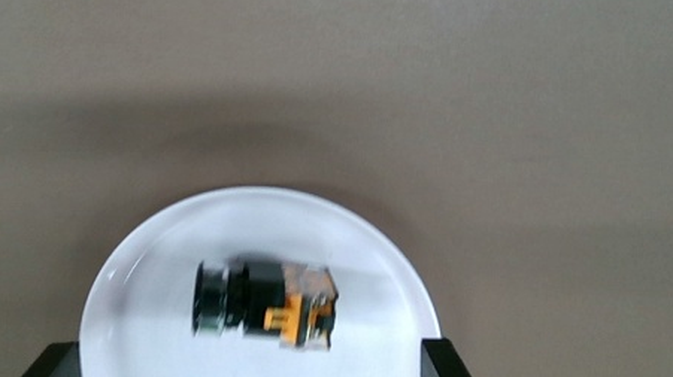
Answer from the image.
[request] How far should you strafe to line up with the component at column 276, row 298?
[reply] right by 0.6 cm
[request] How far ahead of the fingertips, along the approach axis, is the component at column 276, row 298?
1. 9.9 cm 2. 6.8 cm 3. 20.5 cm 4. 14.2 cm
[reply] 1
